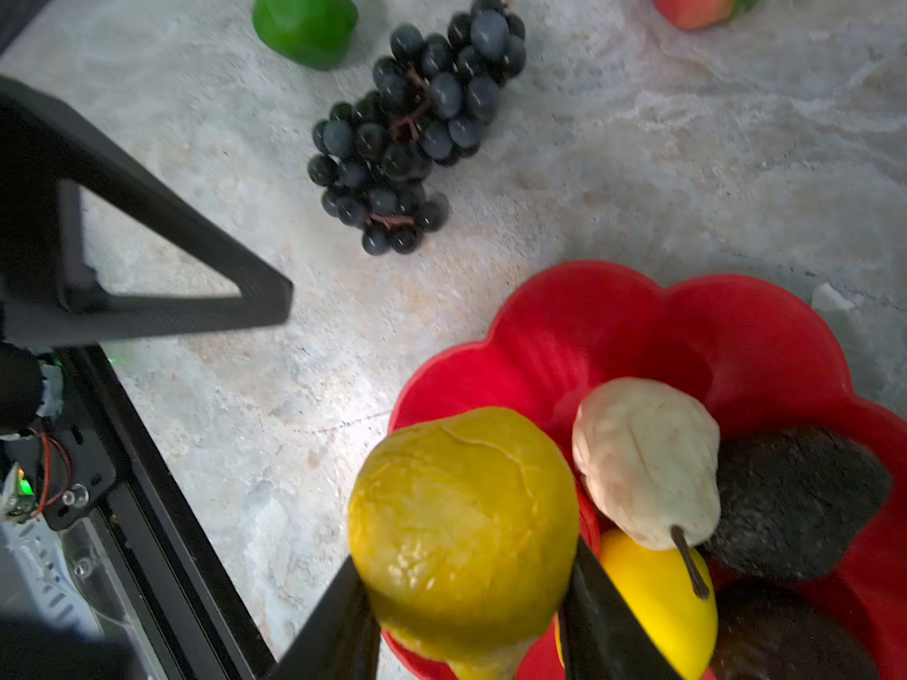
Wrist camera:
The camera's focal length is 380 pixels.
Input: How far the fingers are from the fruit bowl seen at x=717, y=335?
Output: Approximately 167 millimetres.
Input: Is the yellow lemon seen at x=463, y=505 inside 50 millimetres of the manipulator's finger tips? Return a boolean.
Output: True
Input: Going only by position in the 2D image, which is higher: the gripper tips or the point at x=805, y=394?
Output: The point at x=805, y=394.
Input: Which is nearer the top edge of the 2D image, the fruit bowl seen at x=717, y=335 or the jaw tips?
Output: The fruit bowl seen at x=717, y=335.
